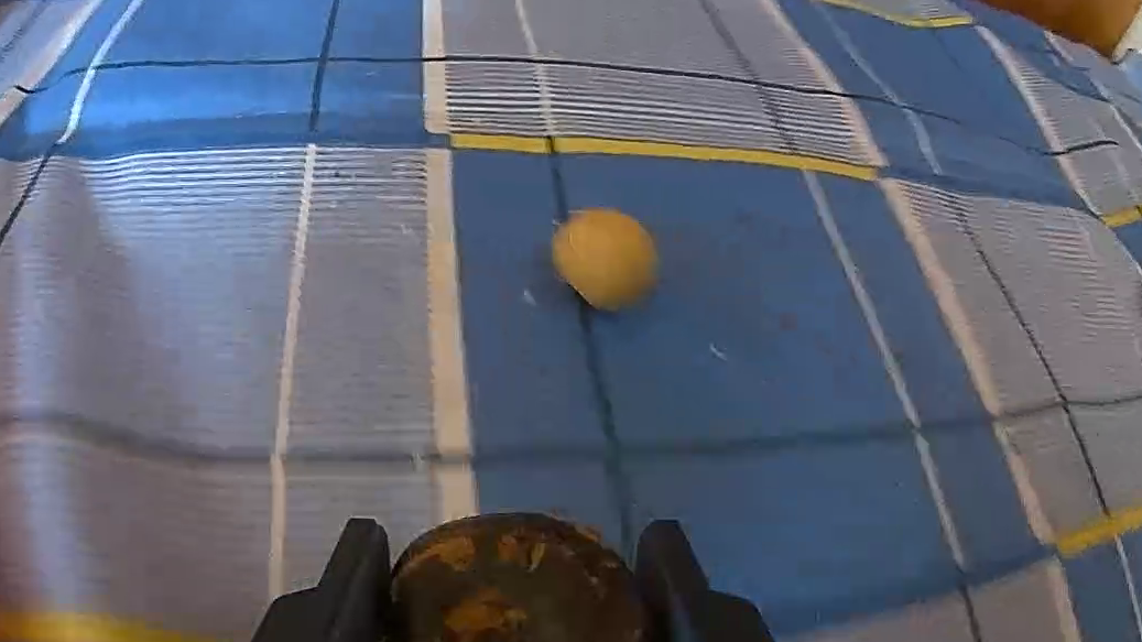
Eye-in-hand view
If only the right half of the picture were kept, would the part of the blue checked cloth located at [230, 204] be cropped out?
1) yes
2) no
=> 1
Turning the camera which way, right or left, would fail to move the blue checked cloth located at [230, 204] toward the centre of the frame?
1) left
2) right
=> 2
